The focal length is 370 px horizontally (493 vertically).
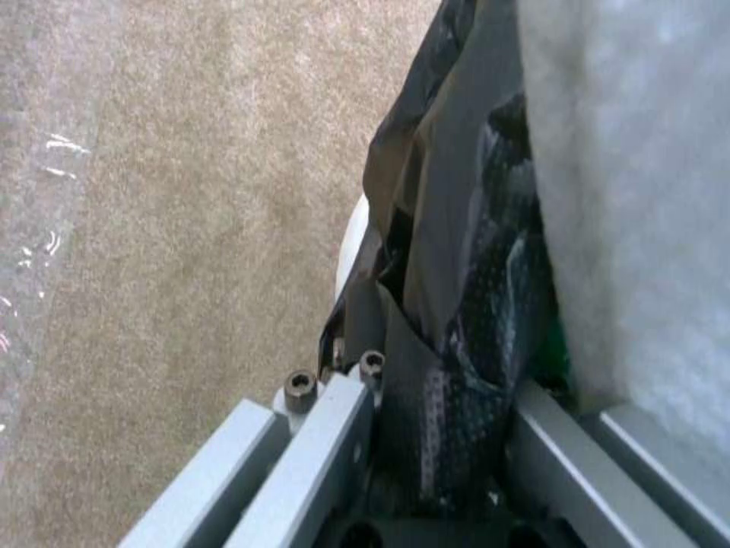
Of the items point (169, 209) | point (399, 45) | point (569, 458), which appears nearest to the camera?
point (569, 458)

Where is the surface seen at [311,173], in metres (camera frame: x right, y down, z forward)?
(-0.059, -0.084, 0.420)

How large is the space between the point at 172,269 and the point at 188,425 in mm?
108

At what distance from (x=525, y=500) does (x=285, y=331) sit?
0.995 ft

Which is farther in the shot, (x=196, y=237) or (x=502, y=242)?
(x=196, y=237)

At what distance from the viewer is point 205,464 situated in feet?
0.214

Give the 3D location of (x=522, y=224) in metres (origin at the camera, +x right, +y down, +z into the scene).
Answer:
(0.030, -0.007, 0.071)

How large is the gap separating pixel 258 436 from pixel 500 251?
5.3 cm

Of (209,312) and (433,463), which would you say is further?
(209,312)

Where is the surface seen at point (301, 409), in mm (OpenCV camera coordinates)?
(-15, 25, 90)

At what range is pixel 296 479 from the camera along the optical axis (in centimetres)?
6.3

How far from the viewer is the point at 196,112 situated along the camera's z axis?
1.298 ft

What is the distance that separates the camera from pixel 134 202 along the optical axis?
35.1cm

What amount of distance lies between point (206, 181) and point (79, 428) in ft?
0.639

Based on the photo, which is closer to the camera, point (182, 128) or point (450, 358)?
point (450, 358)

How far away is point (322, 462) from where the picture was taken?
66 mm

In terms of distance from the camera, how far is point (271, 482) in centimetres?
6.2

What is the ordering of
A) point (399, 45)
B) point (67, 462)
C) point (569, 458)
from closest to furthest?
point (569, 458)
point (67, 462)
point (399, 45)

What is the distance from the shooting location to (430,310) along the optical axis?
78 millimetres

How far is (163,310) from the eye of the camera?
333 mm

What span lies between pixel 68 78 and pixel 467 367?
45.3 centimetres

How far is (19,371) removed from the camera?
29.0cm
